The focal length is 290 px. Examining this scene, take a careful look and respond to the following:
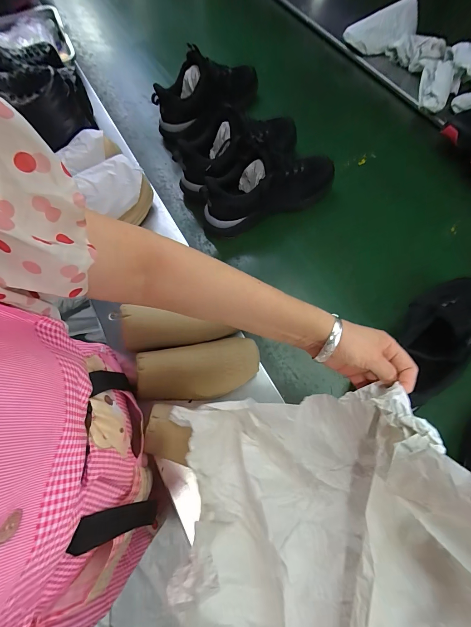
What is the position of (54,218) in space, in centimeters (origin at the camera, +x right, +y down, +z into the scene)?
(-11.7, -6.1, 18.7)

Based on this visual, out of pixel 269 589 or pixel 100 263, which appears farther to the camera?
pixel 269 589

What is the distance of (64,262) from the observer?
18.0 centimetres

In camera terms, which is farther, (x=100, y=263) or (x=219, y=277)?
(x=219, y=277)

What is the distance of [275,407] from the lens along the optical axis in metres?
0.393

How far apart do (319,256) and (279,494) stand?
0.485 metres

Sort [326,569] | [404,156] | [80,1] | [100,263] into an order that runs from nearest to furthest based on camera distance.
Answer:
[100,263]
[326,569]
[404,156]
[80,1]

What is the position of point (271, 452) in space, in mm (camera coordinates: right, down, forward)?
(49, 189, 393)

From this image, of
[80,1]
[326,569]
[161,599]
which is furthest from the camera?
[80,1]

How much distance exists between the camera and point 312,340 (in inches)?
12.64

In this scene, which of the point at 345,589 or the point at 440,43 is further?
the point at 440,43

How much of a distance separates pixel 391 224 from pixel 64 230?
2.308 ft

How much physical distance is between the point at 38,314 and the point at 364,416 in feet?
1.121

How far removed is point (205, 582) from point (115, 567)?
250 millimetres

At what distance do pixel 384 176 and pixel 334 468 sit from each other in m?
0.713

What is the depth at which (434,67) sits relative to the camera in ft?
2.565

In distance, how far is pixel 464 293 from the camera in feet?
1.687

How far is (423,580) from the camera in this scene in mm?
235

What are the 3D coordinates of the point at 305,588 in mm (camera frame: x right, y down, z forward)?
(68, 269, 284)

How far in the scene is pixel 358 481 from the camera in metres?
0.325

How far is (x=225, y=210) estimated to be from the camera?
61.6 centimetres

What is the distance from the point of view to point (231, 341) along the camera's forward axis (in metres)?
0.516

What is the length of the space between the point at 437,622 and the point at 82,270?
361 mm
